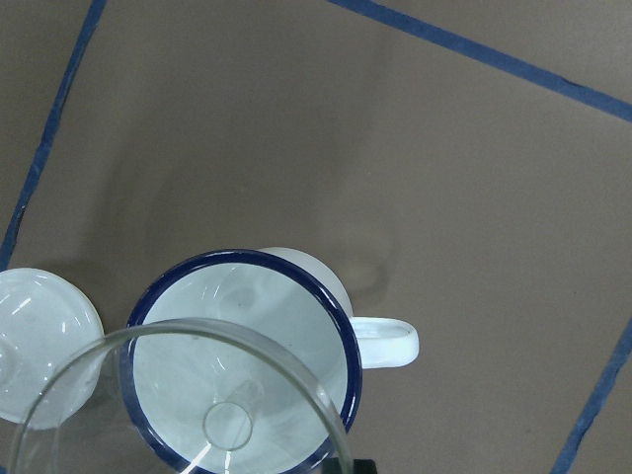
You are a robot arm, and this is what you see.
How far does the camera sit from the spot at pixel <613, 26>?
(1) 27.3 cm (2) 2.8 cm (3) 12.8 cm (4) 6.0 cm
(1) 27.3 cm
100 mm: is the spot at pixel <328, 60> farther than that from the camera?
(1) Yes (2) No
(1) Yes
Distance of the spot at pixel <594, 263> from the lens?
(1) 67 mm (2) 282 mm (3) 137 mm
(2) 282 mm
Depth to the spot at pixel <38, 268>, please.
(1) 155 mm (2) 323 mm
(2) 323 mm
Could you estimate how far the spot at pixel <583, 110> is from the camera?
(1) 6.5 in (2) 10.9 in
(2) 10.9 in
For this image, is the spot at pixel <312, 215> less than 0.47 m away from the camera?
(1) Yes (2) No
(1) Yes
